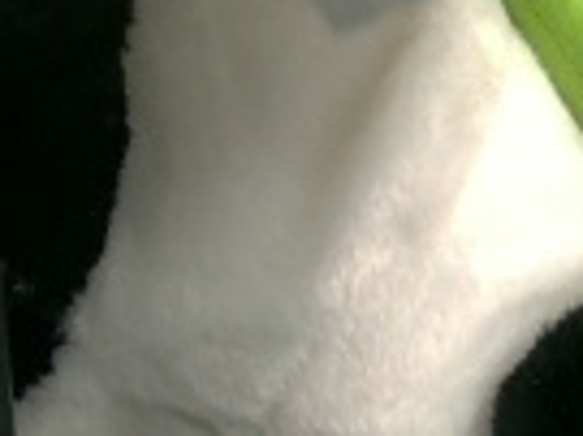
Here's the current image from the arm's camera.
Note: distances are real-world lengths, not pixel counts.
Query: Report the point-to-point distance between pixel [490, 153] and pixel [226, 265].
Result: The Euclidean distance from pixel [490, 153] to pixel [226, 265] measures 0.034 m.
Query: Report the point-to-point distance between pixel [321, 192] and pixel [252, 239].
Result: The real-world distance between pixel [321, 192] and pixel [252, 239] is approximately 0.010 m.
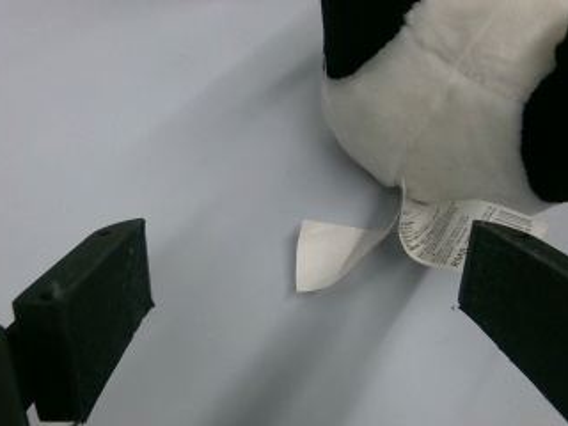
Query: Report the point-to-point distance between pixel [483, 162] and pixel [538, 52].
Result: The Euclidean distance from pixel [483, 162] to pixel [538, 52] measures 0.040 m.
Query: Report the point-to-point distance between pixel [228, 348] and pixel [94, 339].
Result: The real-world distance between pixel [228, 348] and pixel [94, 339] is approximately 0.107 m.
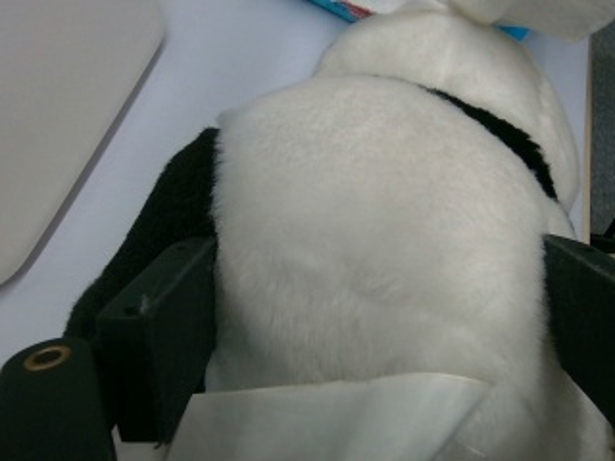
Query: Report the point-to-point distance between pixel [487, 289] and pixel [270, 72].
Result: The Euclidean distance from pixel [487, 289] to pixel [270, 72] measures 0.268 m.
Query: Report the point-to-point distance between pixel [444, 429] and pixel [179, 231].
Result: The real-world distance between pixel [444, 429] and pixel [179, 231] is approximately 0.074 m.
